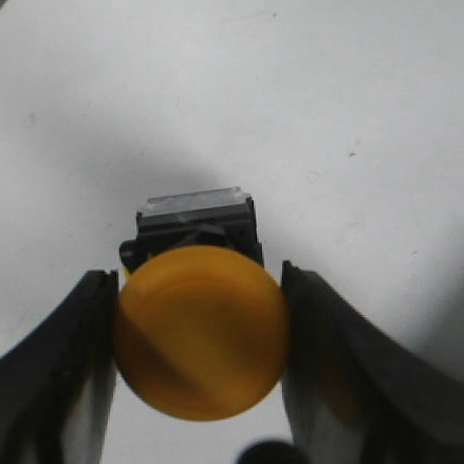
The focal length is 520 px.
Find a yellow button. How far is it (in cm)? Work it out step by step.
Location: (202, 315)
Edge pixels: (201, 245), (201, 420)
Size in pixels = 420 - 245 = 175 px
Actual size ≈ 3.6 cm
Distance = focal length * actual size / size in pixels = 520 * 3.6 / 175 = 10.7 cm
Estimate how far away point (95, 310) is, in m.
0.101
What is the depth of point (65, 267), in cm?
22.9
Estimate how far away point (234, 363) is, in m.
0.109
